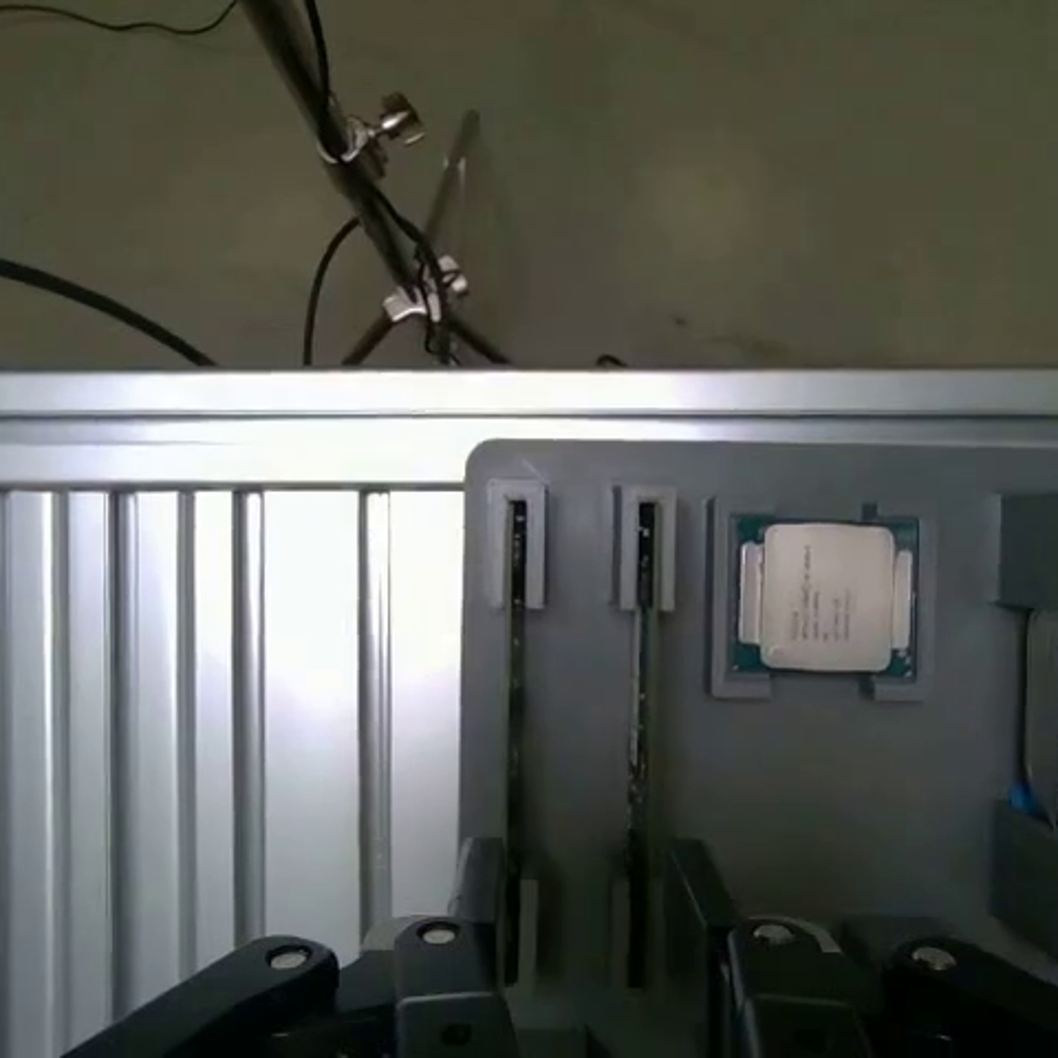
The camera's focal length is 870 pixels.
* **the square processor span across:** 51 mm.
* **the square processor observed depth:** 247 mm.
